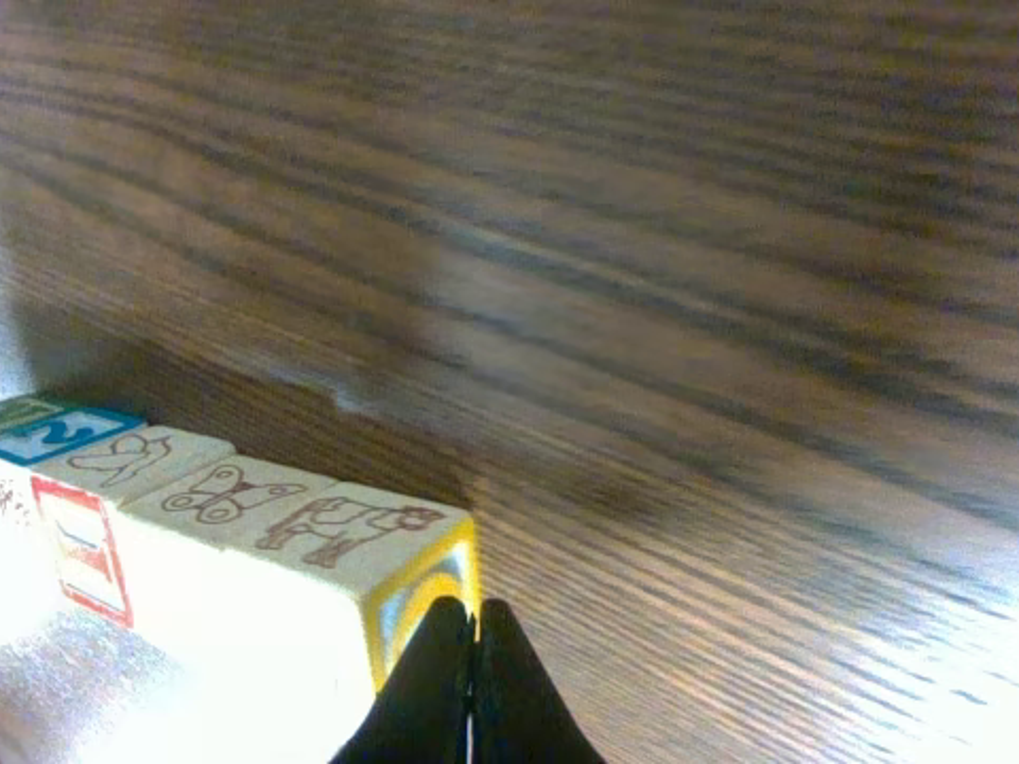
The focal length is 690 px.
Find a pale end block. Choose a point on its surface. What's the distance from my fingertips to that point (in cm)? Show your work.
Where the fingertips would meet: pixel (465, 632), depth ≈ 9.5 cm
Pale end block: pixel (102, 476), depth ≈ 13.5 cm
Forward = object depth - fingertip depth = 13.5 - 9.5 = 4.0 cm
Right of the fingertips ≈ -7.2 cm
Down from the fingertips ≈ -1.6 cm
Total distance = sqrt(forward^2 + right^2 + down^2) = sqrt(4.0^2 + (-7.2)^2 + (-1.6)^2) = 8.4 cm
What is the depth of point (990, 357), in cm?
7.4
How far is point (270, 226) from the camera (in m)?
0.13
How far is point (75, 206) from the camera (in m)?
0.16
